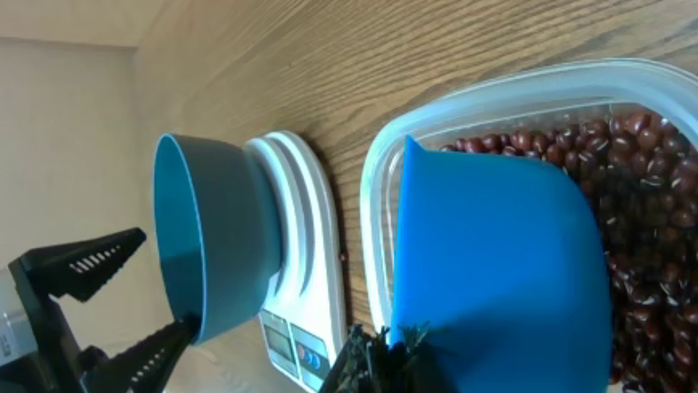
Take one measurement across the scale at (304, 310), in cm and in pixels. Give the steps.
True span ≈ 21.6 cm
Opposite edges: (285, 132), (309, 392)
Span in pixels = √((309 − 285)² + (392 − 132)²) = 261 px
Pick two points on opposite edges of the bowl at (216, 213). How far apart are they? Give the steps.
True span ≈ 13.6 cm
Opposite edges: (208, 139), (227, 328)
Span in pixels = √((227 − 208)² + (328 − 139)²) = 190 px
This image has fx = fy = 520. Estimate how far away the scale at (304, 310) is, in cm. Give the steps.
Distance = focal length × true span / span in pixels = 520 × 21.6 / 261 = 43.0 cm
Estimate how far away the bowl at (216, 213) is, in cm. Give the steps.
Distance = focal length × true span / span in pixels = 520 × 13.6 / 190 = 37.2 cm
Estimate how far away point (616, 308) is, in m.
0.17
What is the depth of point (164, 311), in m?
1.11
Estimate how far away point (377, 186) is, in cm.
22.5
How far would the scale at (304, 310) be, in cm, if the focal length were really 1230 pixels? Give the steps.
Distance = focal length × true span / span in pixels = 1230 × 21.6 / 261 = 101.8 cm
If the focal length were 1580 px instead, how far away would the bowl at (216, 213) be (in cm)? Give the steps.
Distance = focal length × true span / span in pixels = 1580 × 13.6 / 190 = 113.1 cm
